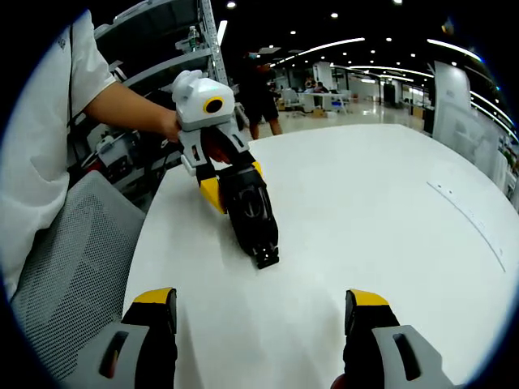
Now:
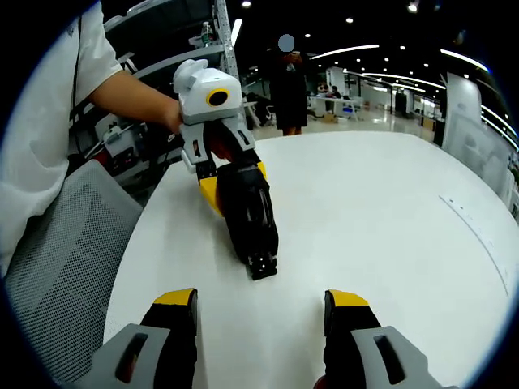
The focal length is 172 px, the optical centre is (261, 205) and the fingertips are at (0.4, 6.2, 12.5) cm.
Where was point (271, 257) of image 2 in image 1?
[272, 247]
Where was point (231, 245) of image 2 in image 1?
[236, 240]
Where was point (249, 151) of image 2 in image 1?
[244, 152]
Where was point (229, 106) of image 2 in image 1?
[224, 113]
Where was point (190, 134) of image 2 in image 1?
[189, 139]
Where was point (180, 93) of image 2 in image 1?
[177, 102]
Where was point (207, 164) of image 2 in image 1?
[206, 167]
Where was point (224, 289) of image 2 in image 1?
[232, 280]
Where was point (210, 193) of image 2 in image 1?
[212, 193]
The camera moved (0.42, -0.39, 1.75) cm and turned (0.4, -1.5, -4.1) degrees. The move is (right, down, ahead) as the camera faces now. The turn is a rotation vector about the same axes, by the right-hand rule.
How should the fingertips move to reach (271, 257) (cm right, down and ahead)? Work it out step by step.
Same point in image 1: (272, 247)
Lens distortion: small
Corrected for the turn = (272, 247) rotated by (-0.4, 1.5, 4.1) degrees = (273, 249)
Shift in y = 249 - 257 = -8 px, too small to triangulate
Estimated depth ≈ 16.2 cm
Right of the camera ≈ 0.9 cm
Down from the camera ≈ 5.1 cm
Offset = (right, down, depth) - fingertips = (0.9, 5.1, 16.2) - (0.4, 6.2, 12.5) = (0.5, -1.1, 3.7) cm
Between the fingers? no
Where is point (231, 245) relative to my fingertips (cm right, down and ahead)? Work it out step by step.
Same point in image 1: (236, 240)
Lens distortion: small
Corrected for the turn = (236, 240) rotated by (-0.4, 1.5, 4.1) degrees = (238, 239)
Shift in x = 238 - 231 = 7 px, too small to triangulate
Estimated depth ≈ 19.8 cm
Right of the camera ≈ -3.6 cm
Down from the camera ≈ 4.8 cm
Offset = (right, down, depth) - fingertips = (-3.6, 4.8, 19.8) - (0.4, 6.2, 12.5) = (-4.0, -1.4, 7.3) cm
Between the fingers? no
